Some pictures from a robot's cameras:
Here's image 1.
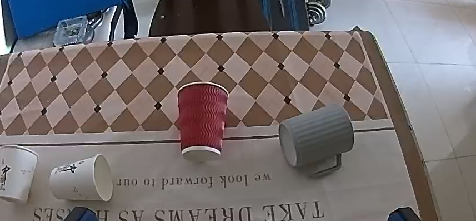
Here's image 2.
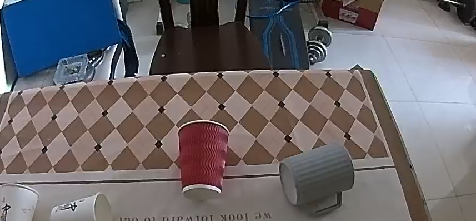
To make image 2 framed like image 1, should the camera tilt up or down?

down

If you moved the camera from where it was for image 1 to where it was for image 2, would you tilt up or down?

up

